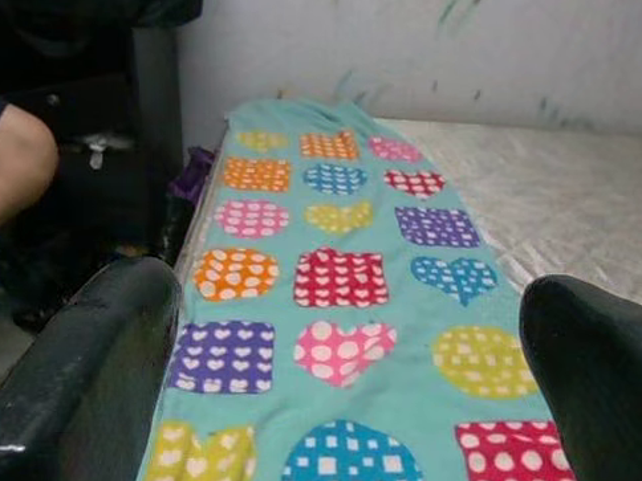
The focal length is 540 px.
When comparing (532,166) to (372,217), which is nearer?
(372,217)

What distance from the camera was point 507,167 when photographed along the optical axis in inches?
44.51

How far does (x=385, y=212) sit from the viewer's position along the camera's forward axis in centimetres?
88.7

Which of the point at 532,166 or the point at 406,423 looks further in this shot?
the point at 532,166

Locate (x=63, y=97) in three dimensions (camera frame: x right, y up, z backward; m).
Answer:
(-0.466, 0.259, -0.973)

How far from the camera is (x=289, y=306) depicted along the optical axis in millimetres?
653

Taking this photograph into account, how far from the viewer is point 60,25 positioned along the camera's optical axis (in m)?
0.908

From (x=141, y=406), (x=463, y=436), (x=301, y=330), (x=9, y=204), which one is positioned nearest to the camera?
(x=141, y=406)

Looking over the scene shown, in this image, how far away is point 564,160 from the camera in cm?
119.3

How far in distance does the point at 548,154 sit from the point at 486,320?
704mm

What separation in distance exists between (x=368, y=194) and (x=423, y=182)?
0.136 meters

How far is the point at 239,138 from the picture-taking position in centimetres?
109.3

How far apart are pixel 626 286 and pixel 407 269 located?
31.1cm

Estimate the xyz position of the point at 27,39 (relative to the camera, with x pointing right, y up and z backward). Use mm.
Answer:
(-494, 339, -907)

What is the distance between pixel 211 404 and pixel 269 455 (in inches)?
3.08

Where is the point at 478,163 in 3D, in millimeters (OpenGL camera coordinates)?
(329, 160, -1132)

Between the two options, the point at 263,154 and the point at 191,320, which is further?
the point at 263,154

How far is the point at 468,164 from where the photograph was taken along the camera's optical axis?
1.119 m

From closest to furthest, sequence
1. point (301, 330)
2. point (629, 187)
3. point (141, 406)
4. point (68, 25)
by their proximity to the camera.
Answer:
point (141, 406) < point (301, 330) < point (68, 25) < point (629, 187)

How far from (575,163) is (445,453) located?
0.905m

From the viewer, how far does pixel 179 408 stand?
49.3 centimetres

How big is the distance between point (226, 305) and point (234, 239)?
5.90 inches

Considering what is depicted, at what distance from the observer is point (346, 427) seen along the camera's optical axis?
1.636ft
